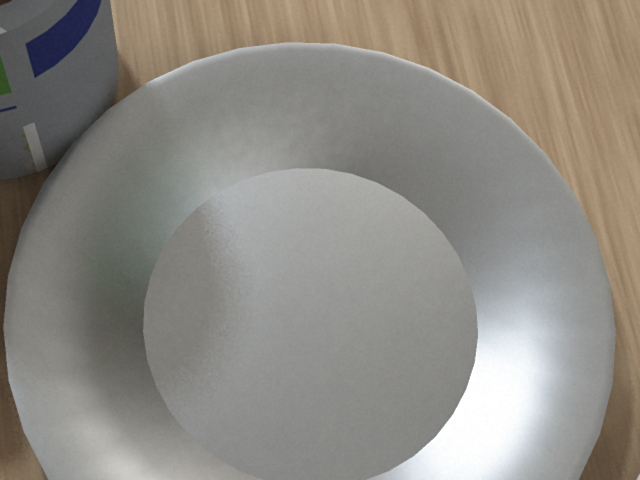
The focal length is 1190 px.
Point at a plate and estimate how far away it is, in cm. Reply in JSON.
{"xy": [308, 284], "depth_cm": 37.8}
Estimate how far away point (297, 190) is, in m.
0.39
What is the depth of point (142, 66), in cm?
40.8
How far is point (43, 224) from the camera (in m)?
0.36
